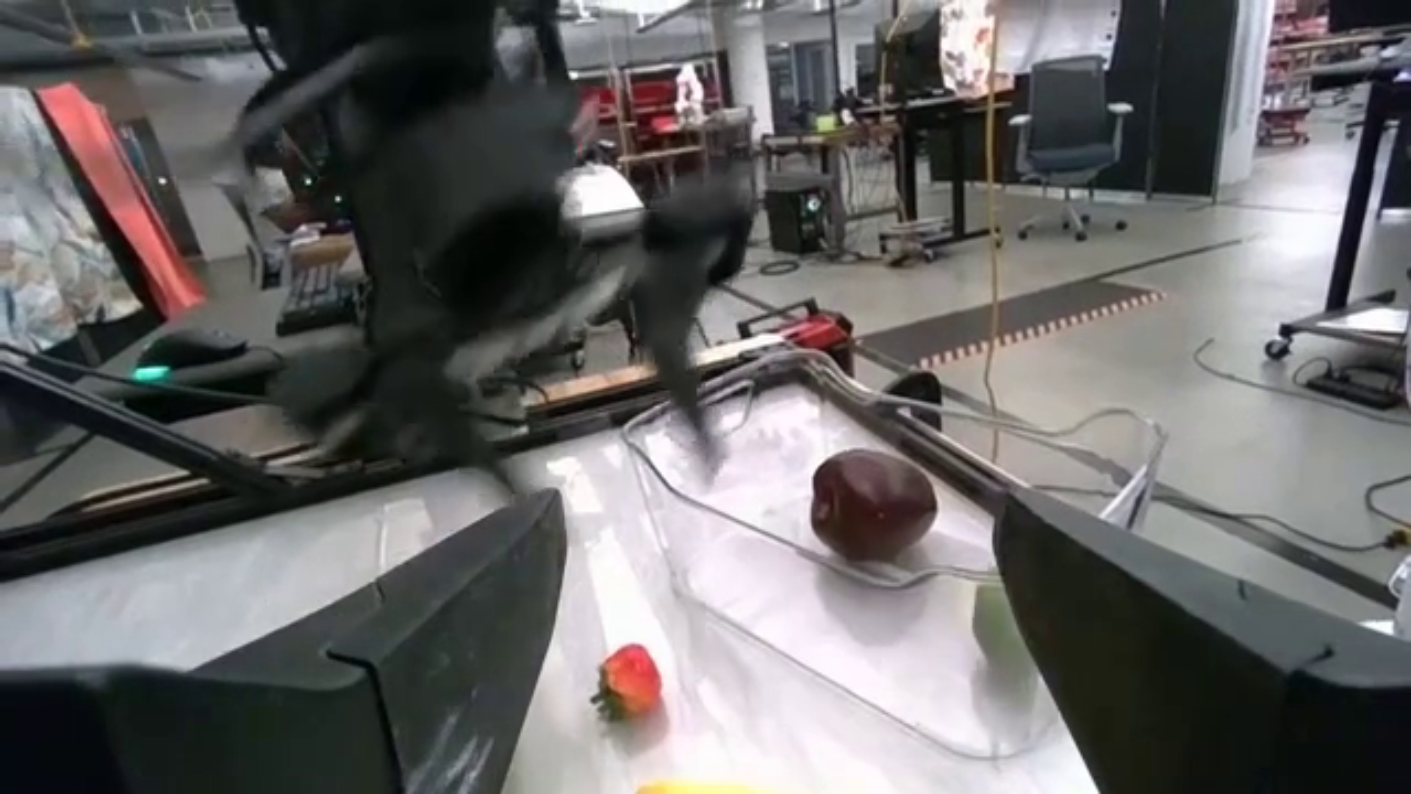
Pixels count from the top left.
Need depth of the strawberry @ [629, 678] from the camera. Use centimeters. Leave out the unit. 35
Need depth of the dark red apple @ [878, 506] from the camera. Use centimeters. Leave out the unit. 41
Q: distance between the dark red apple @ [878, 506] and the strawberry @ [629, 678] in centimeters? Leave out the unit. 17
The dark red apple @ [878, 506]: how wide in centimeters? Leave out the unit. 7
